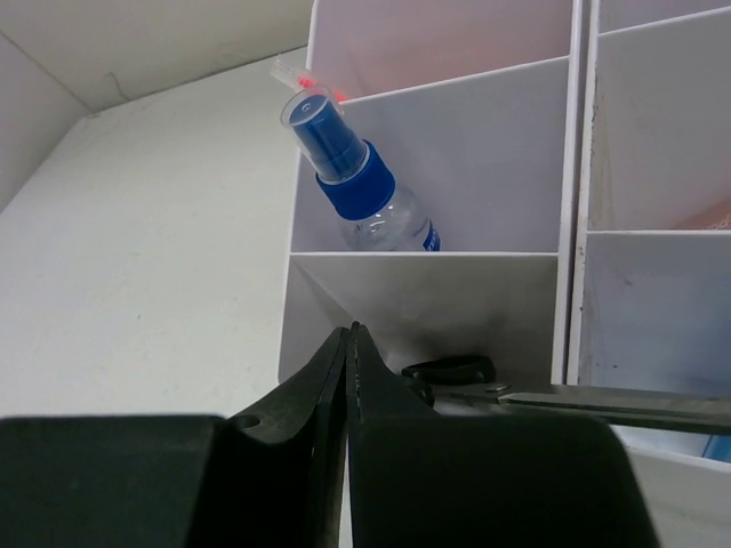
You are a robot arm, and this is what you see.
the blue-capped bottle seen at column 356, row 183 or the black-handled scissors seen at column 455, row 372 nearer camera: blue-capped bottle
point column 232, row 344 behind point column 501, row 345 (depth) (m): 0.117
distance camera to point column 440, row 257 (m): 0.135
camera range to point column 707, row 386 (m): 0.159
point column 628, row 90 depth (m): 0.128
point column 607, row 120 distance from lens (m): 0.138
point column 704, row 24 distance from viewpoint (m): 0.110
